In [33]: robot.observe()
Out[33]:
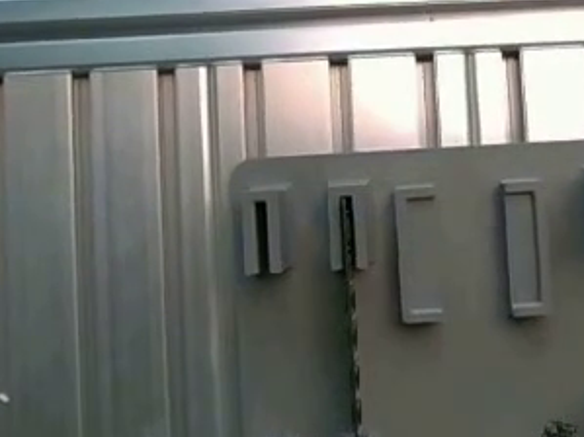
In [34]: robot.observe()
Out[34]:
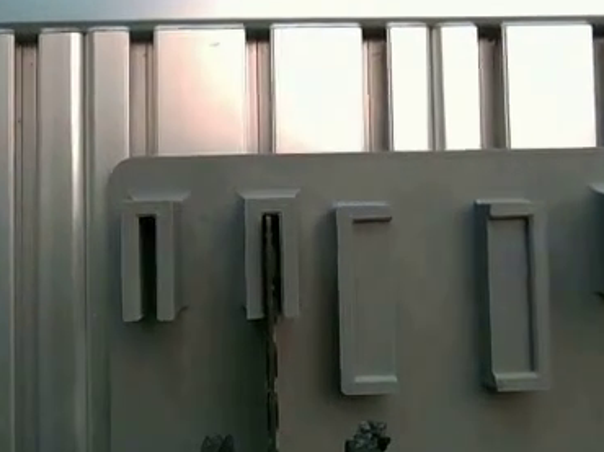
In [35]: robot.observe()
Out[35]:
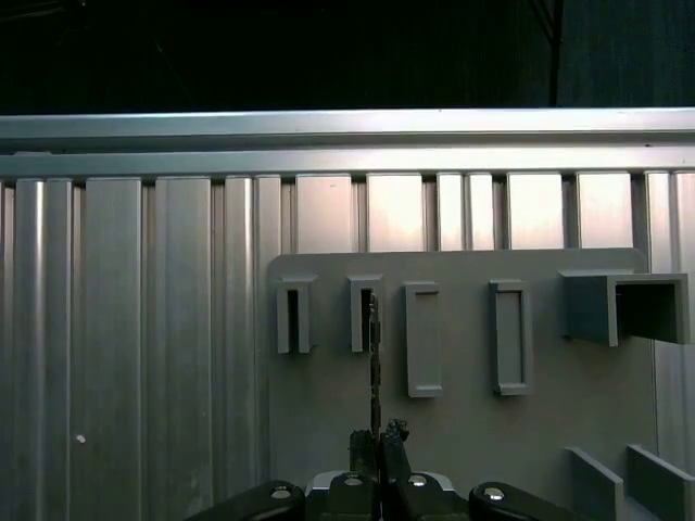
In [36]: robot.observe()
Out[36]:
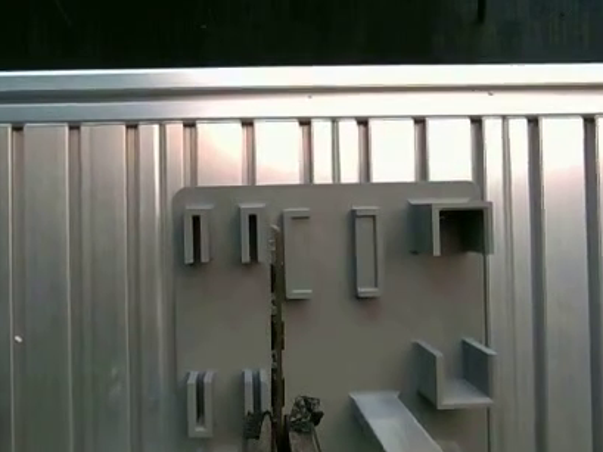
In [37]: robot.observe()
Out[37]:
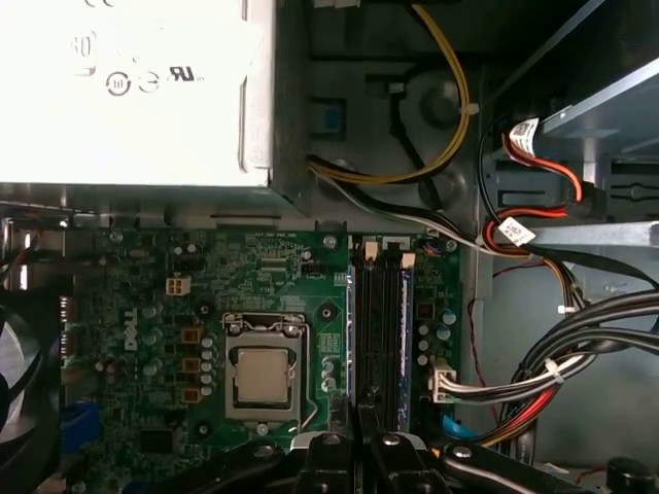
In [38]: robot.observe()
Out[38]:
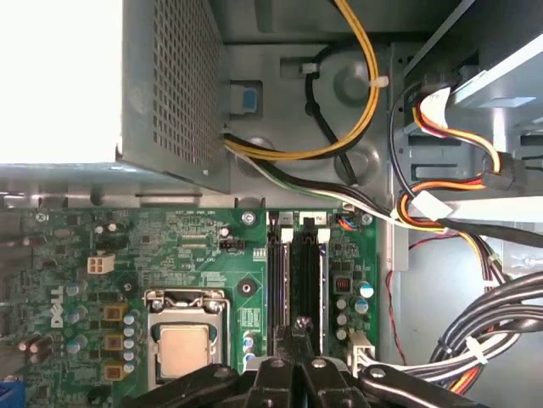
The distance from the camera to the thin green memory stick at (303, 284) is 19.6 cm.
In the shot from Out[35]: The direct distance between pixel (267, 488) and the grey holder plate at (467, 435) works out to 15.5 cm.
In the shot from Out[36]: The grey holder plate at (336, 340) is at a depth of 40.1 cm.
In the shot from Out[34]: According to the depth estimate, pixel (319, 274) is 21.2 cm from the camera.
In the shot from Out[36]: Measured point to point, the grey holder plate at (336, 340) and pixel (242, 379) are 6.8 cm apart.
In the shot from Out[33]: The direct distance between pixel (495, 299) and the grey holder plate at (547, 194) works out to 5.3 cm.
